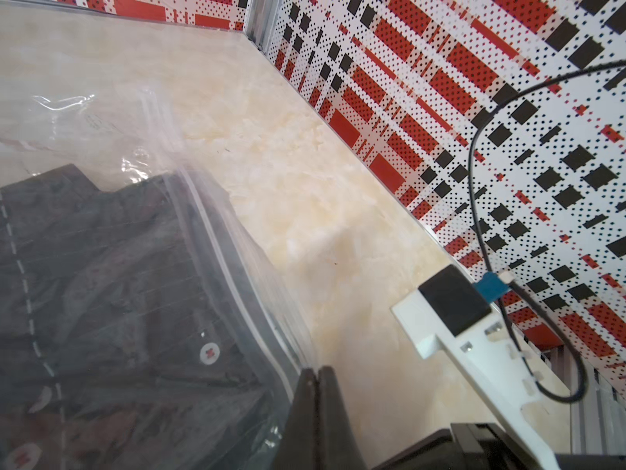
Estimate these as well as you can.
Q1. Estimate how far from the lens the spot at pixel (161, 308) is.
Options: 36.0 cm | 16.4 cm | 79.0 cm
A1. 16.4 cm

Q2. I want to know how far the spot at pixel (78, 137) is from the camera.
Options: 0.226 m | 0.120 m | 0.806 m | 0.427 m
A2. 0.226 m

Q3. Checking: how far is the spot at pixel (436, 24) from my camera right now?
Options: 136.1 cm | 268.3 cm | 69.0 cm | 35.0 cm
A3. 35.0 cm

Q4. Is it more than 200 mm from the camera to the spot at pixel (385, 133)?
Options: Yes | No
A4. Yes

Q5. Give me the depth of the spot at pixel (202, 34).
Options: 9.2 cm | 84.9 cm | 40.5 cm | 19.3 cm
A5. 40.5 cm

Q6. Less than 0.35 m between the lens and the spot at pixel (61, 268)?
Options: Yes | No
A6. Yes

